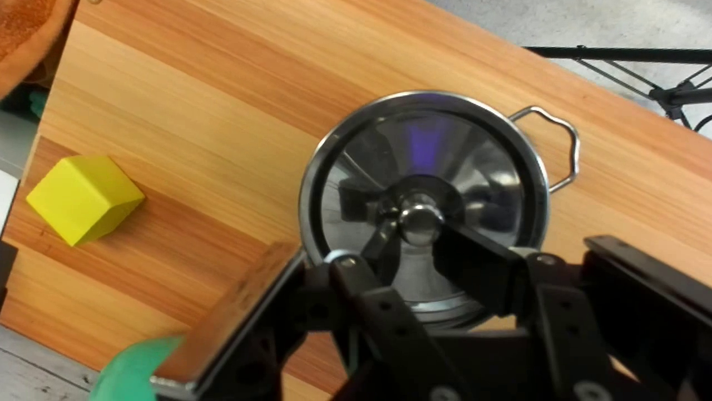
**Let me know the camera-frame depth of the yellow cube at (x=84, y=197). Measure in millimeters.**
184 millimeters.

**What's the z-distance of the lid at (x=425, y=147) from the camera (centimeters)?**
17.3 centimeters.

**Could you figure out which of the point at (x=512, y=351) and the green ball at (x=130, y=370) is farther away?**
The green ball at (x=130, y=370).

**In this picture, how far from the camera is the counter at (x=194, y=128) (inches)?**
8.1 inches.

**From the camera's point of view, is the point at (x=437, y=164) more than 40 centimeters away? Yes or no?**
No.

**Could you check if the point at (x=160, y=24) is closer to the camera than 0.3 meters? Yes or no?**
Yes.

